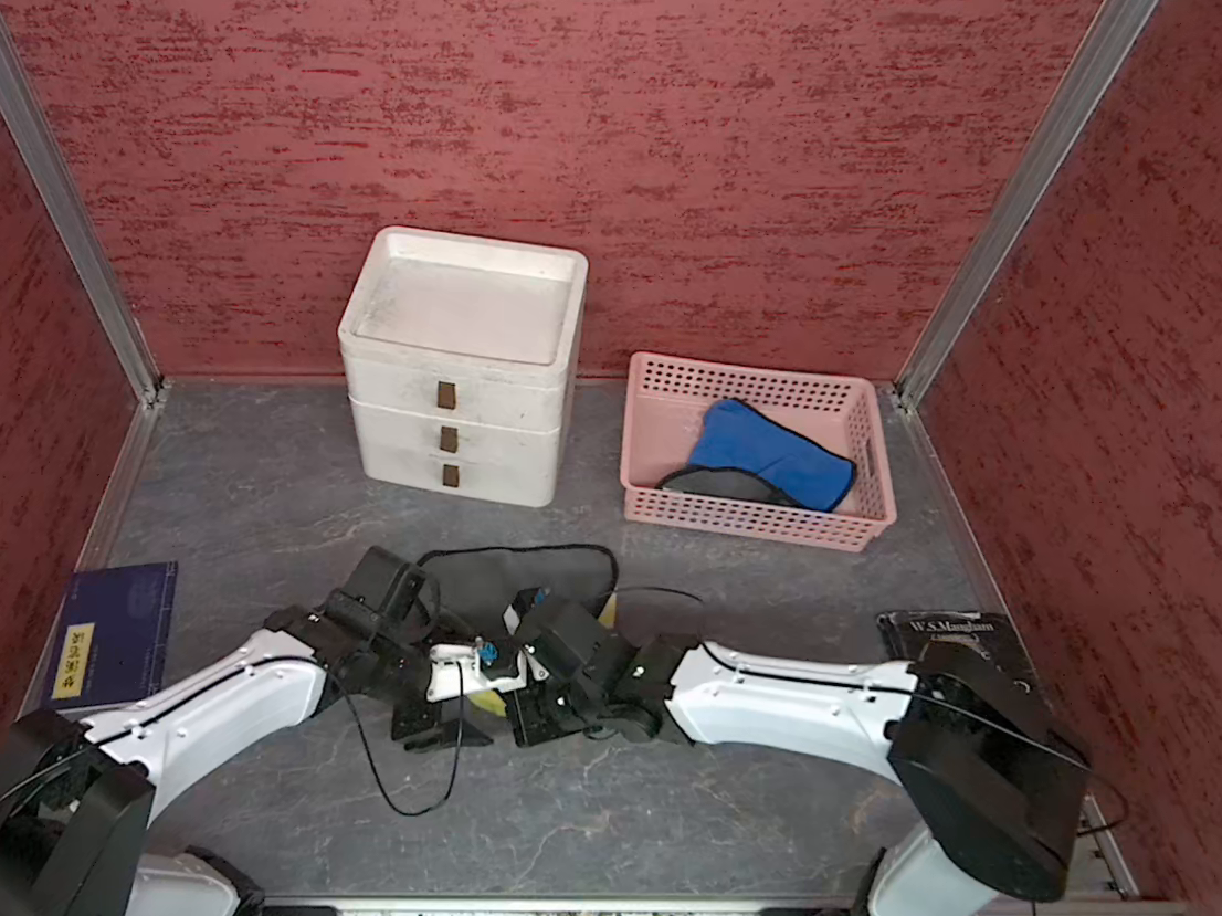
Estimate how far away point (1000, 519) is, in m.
1.07
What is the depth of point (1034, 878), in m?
0.45
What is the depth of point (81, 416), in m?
1.09
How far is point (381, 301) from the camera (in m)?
0.99
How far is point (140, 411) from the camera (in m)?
1.26
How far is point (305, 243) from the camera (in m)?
1.07
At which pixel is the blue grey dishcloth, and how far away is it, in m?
(740, 451), 1.141 m
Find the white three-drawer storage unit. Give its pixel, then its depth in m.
(461, 349), 0.927 m
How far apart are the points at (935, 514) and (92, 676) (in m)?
1.09
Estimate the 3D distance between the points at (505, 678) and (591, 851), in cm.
24.1
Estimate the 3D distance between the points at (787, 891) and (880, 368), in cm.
79.3
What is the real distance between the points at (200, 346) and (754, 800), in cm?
97.1
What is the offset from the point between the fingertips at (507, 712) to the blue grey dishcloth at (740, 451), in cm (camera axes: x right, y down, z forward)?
33.7, -28.4, 27.5
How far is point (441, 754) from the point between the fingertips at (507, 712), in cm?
8.9
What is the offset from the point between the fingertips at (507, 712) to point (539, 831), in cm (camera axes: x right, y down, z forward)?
3.3, 11.1, -3.8
